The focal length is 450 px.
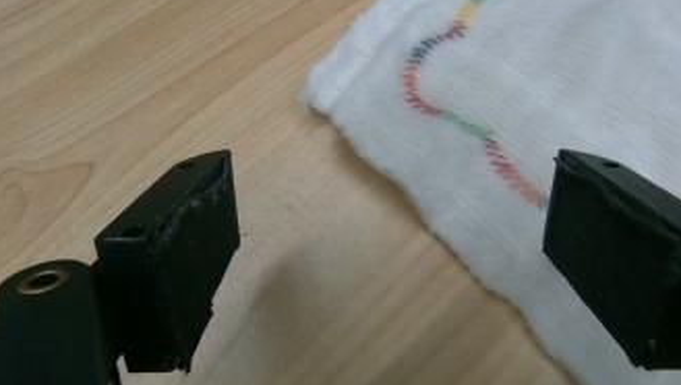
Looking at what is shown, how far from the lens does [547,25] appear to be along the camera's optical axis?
146mm

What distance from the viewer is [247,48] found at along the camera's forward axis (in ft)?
0.494

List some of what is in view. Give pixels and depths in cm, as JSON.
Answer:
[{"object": "cloth", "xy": [648, 67], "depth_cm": 13.6}]

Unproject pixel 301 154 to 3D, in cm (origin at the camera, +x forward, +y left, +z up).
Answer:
(13.2, 1.1, 1.1)

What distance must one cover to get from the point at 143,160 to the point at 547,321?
120mm

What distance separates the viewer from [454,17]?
15.0 centimetres

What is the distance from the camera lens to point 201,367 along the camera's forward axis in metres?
0.110

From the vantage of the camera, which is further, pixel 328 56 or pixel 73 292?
pixel 328 56

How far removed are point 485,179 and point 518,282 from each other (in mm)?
30

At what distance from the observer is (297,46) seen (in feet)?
0.490

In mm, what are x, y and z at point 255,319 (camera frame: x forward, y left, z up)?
(114, 21, -32)

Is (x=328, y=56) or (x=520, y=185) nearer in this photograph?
(x=520, y=185)

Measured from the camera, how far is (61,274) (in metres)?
0.072

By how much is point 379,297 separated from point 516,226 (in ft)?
0.135

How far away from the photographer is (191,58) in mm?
151

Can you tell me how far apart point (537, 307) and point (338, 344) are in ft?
0.164

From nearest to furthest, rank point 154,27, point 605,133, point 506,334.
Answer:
point 506,334 → point 605,133 → point 154,27

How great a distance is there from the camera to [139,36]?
156 mm
